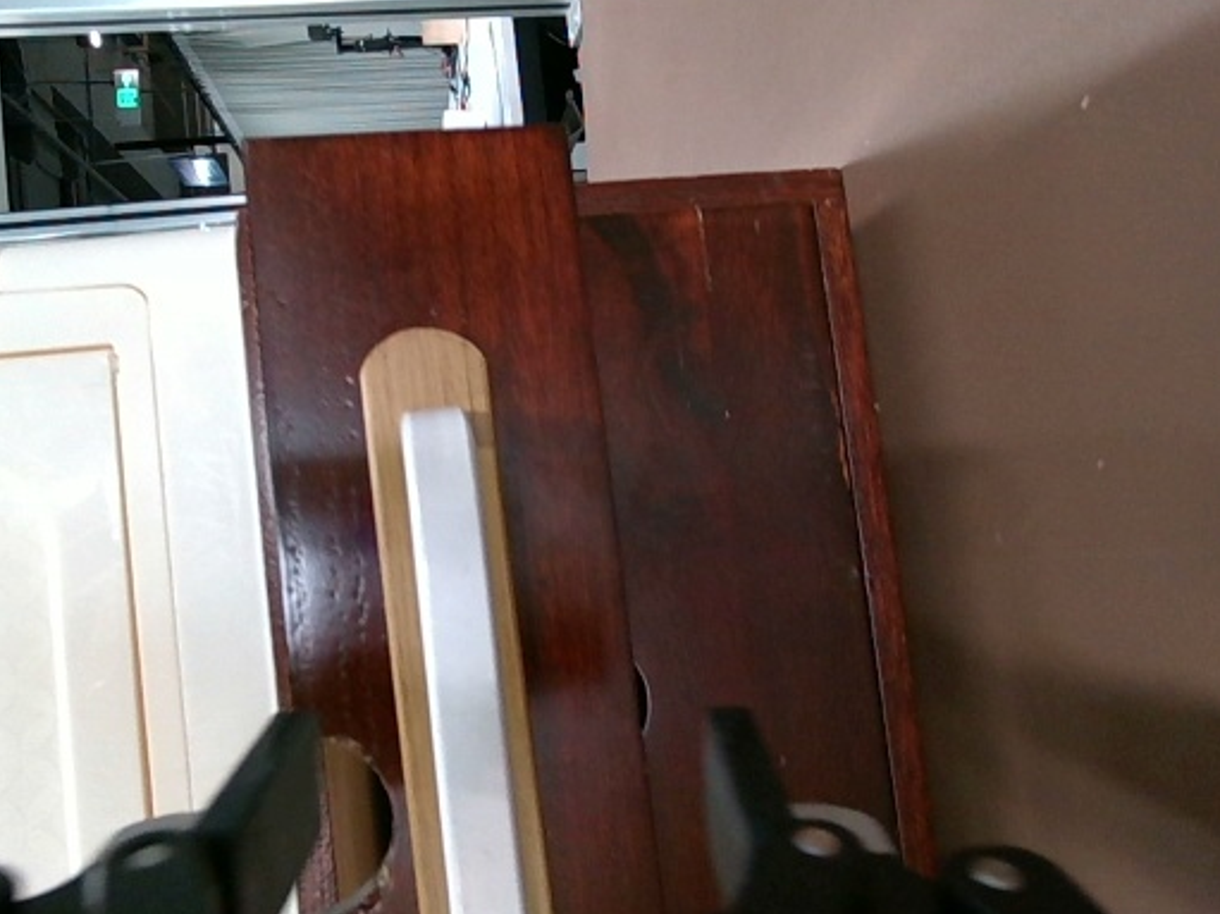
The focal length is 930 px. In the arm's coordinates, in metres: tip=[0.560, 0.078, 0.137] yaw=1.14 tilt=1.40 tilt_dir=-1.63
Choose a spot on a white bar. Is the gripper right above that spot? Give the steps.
White bar: at (481, 841)
Where the gripper would land: (1207, 588)
Error right in the picture ≈ 0.002 m
Error up in the picture ≈ -0.036 m
Picture right, in the arm's axes = (cos(yaw), sin(yaw)) = (cos(1.14), sin(1.14)) = (0.418, 0.909)
Picture up, in the arm's axes = (-sin(yaw), cos(yaw)) = (-0.909, 0.418)
Move = error right × picture right + error up × picture up = 0.002 × (0.418, 0.909) + (-0.036) × (-0.909, 0.418) = (0.034, -0.013) m
New position = tip + move = (0.560, 0.078) + (0.034, -0.013) = (0.594, 0.065) m
Length of the move = √(0.034² + (-0.013)²) = 0.036 m
Lined up (within 0.02 m)? 0.036 ≥ 0.02, so no
